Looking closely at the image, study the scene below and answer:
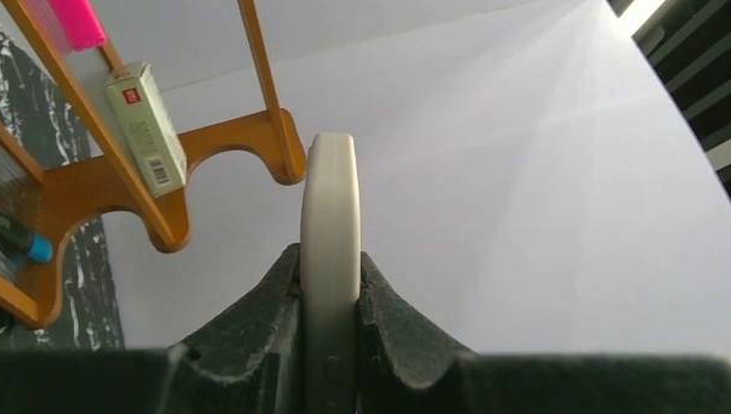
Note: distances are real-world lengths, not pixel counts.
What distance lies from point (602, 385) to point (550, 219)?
2.832 ft

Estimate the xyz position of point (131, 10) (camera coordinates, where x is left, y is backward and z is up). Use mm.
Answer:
(315, -683, 265)

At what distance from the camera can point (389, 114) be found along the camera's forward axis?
2.913 ft

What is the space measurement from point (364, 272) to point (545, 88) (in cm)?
88.0

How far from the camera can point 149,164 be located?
0.47m

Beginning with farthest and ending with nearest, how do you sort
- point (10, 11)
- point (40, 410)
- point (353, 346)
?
1. point (10, 11)
2. point (353, 346)
3. point (40, 410)

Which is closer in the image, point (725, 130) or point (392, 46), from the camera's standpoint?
point (392, 46)

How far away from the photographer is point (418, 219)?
2.754ft

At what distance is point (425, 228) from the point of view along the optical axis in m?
0.84

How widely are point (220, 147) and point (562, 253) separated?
55.6 cm

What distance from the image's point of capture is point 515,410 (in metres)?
0.03

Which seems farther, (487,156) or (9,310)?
(487,156)

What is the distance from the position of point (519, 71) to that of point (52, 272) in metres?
0.78

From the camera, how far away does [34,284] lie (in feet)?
1.58

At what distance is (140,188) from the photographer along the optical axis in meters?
0.44

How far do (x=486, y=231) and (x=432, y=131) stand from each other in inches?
7.34

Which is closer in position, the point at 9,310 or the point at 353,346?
the point at 353,346

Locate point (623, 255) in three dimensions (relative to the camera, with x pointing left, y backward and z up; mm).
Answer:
(-403, -841, -76)

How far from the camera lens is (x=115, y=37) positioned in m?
0.72

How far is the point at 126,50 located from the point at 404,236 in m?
0.51

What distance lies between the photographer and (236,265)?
0.80m

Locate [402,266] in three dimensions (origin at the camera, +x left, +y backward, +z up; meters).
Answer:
(-0.056, -0.817, -0.091)

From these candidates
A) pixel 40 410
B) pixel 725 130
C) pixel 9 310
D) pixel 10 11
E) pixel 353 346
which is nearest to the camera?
pixel 40 410
